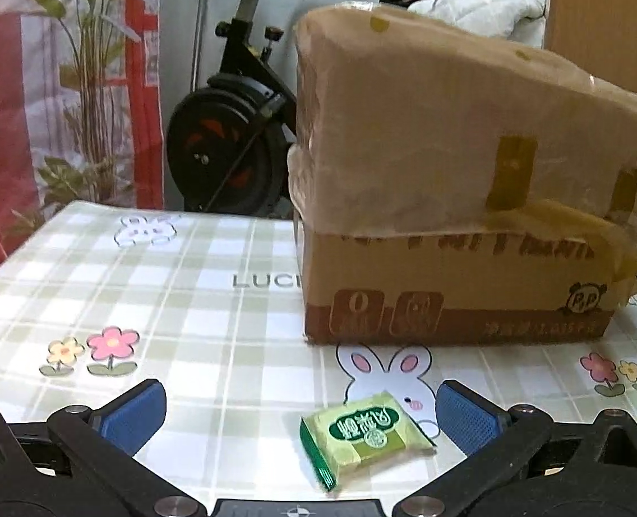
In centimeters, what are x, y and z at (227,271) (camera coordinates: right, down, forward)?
(-8.5, 1.2, 39.3)

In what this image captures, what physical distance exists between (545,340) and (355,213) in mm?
214

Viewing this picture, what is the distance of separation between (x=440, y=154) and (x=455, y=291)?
0.344 ft

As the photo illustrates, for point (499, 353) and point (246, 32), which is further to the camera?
point (246, 32)

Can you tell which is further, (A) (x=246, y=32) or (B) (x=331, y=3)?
(B) (x=331, y=3)

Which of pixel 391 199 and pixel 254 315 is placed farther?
pixel 254 315

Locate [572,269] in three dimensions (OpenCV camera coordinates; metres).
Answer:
(0.201, 0.005, 0.293)

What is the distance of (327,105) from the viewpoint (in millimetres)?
226

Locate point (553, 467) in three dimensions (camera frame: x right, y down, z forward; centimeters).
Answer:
(5.7, 4.9, 8.2)

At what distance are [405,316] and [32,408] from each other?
0.900 feet

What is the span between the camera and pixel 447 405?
4.96 inches

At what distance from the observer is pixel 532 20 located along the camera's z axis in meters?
0.701

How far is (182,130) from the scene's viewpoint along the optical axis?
53.15 inches

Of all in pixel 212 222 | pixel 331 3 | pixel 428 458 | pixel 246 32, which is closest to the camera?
pixel 428 458

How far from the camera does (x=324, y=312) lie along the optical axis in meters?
0.299

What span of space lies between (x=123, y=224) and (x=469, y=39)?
41.7 cm

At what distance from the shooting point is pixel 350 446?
217 millimetres

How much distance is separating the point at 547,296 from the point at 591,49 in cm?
51.1

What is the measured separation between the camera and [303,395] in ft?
0.888

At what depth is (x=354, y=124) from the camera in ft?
0.757

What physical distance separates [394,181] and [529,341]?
196mm

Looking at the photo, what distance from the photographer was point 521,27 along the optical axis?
2.318 feet

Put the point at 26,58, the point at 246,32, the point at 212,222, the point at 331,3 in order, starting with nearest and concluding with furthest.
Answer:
the point at 212,222 → the point at 26,58 → the point at 246,32 → the point at 331,3
